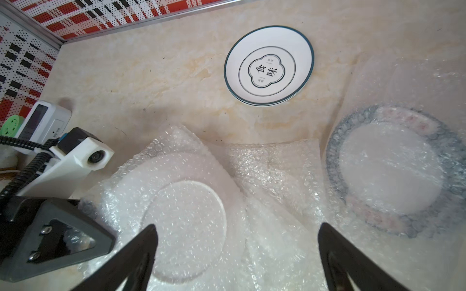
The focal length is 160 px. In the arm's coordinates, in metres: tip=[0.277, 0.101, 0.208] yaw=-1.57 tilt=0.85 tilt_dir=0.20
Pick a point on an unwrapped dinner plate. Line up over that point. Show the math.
Unwrapped dinner plate: at (268, 65)
Where the gripper would land: (261, 219)
Error right in the image ~ 0.033 m
Error up in the image ~ 0.284 m
Image right, in the arm's axes = (cos(yaw), sin(yaw)) = (cos(-1.57), sin(-1.57)) = (0.001, -1.000)
Image up, in the arm's axes = (-sin(yaw), cos(yaw)) = (1.000, 0.001)
Move = error right * image right + error up * image up = 0.033 * (0.001, -1.000) + 0.284 * (1.000, 0.001) = (0.284, -0.033) m
Target = tip + move = (0.277, 0.101) + (0.284, -0.033) = (0.561, 0.068) m
Distance to move = sqrt(0.284**2 + (-0.033)**2) = 0.286 m
Lined up to begin with (within 0.02 m)? 0.286 >= 0.02, so no
